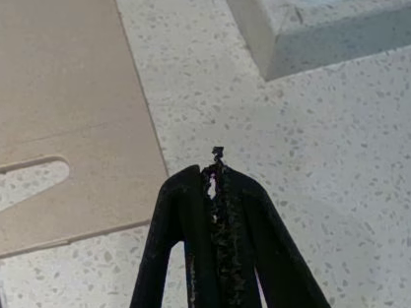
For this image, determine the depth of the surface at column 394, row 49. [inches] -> It's roughly 15.1 in from the lens.
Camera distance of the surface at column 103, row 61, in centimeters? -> Maybe 34.5 cm.
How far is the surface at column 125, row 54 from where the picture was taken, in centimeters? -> The depth is 34.9 cm.
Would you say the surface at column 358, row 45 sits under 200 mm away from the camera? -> No.
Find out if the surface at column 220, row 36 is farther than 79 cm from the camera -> No.
